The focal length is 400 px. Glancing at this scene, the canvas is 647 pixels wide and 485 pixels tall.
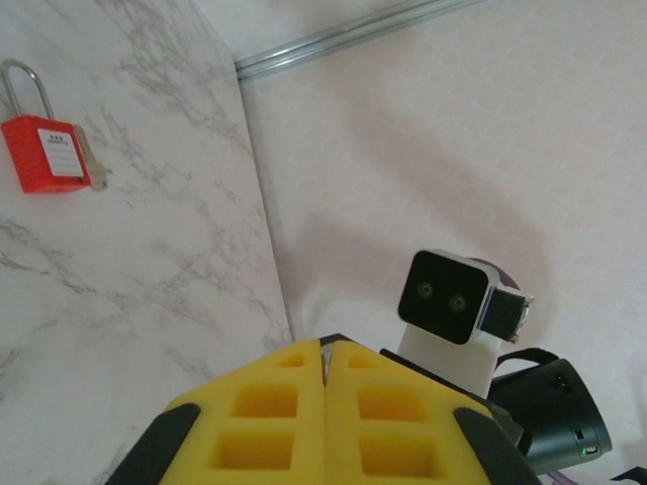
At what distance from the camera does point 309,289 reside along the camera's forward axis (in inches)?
30.11

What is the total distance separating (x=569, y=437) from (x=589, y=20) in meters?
0.798

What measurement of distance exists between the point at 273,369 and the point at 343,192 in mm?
710

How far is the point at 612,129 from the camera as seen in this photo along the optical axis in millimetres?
692

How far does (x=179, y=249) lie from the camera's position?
1.350ft

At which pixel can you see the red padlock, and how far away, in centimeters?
(45, 154), 24.6 centimeters

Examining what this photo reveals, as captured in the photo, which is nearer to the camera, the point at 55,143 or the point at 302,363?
the point at 302,363

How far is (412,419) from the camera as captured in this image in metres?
0.070

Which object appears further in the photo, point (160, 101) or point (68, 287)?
point (160, 101)

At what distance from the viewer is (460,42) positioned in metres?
0.764

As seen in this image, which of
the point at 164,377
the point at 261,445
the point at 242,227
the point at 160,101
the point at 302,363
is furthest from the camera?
the point at 242,227

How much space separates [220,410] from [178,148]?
17.84 inches

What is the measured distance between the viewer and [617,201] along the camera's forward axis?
0.678 meters

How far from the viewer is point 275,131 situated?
82.2 cm

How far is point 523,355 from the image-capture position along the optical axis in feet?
0.894

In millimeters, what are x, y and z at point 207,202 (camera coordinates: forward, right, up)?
(511, -148, 49)

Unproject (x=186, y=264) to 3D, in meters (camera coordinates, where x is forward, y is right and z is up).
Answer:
(0.420, -0.144, -0.025)

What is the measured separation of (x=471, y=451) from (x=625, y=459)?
81.4cm
